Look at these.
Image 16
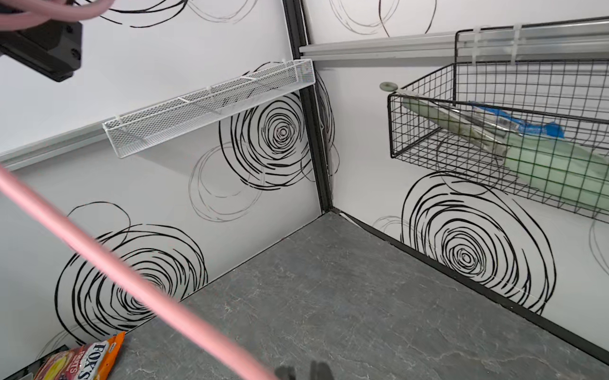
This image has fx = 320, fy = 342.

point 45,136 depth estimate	568 mm
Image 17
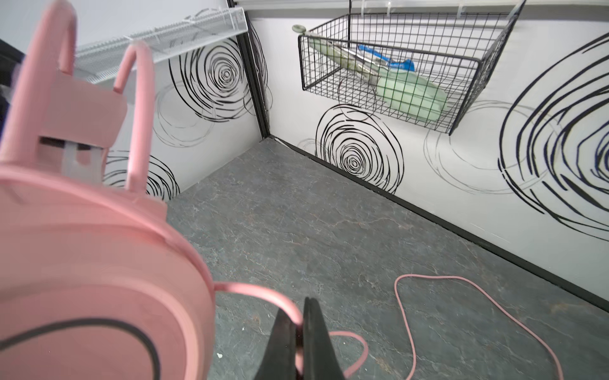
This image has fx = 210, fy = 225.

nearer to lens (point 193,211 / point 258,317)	Point 258,317
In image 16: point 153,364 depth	594 mm
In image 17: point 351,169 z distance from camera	706 mm
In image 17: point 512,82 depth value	344 mm
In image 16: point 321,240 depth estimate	829 mm
